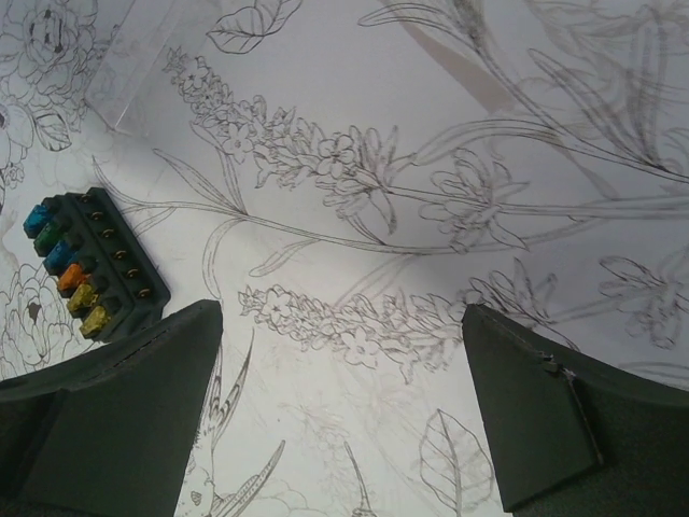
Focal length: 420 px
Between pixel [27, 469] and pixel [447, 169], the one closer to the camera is pixel [27, 469].
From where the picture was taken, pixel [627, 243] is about sixteen centimetres away.
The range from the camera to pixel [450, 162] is nineteen centimetres.
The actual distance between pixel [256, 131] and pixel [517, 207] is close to fourteen centimetres.
